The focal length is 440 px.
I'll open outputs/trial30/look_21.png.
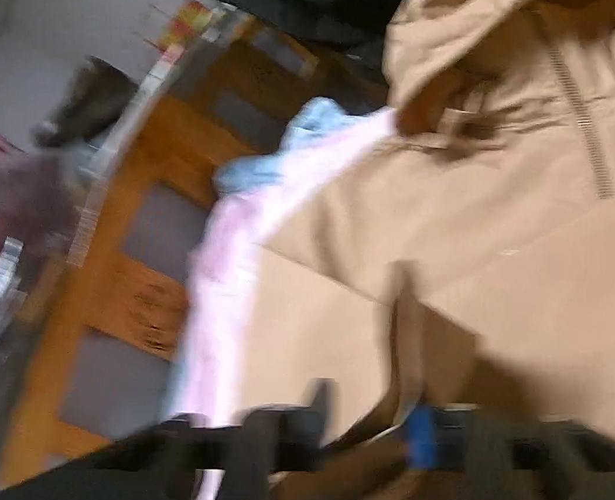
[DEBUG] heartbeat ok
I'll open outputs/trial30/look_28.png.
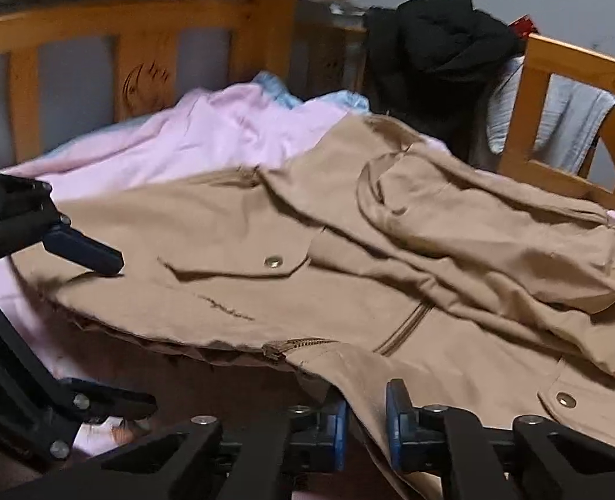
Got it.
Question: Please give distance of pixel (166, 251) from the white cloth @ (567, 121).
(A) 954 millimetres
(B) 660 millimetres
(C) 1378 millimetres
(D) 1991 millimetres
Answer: A

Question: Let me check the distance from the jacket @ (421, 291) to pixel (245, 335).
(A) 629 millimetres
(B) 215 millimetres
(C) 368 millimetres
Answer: B

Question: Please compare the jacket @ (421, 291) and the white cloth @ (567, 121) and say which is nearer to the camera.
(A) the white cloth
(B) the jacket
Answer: B

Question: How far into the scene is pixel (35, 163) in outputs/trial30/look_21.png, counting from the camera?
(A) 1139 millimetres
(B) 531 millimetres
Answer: B

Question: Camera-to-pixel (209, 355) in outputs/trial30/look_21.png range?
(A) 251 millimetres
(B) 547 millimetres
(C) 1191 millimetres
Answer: B

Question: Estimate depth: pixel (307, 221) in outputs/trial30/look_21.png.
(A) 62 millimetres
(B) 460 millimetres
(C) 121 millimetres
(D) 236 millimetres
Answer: B

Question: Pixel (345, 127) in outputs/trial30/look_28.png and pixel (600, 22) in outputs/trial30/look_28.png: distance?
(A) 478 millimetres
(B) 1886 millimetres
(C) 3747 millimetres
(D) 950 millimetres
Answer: B

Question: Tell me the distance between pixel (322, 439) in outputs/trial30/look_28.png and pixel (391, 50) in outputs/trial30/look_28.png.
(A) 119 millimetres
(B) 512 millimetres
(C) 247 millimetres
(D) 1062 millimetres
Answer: D

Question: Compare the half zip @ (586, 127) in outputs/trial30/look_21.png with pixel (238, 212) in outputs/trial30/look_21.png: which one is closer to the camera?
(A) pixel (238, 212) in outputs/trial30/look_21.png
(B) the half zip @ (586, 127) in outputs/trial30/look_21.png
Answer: B

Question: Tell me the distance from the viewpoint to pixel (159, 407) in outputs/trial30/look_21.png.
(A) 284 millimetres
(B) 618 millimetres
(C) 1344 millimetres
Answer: B

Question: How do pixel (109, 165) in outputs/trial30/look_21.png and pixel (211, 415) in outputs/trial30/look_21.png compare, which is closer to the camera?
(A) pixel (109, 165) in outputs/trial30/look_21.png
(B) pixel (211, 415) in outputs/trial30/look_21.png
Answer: B

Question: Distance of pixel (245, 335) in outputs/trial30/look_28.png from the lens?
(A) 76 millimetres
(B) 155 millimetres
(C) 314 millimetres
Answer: B

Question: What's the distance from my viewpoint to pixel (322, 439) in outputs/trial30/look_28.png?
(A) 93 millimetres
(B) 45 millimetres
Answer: A

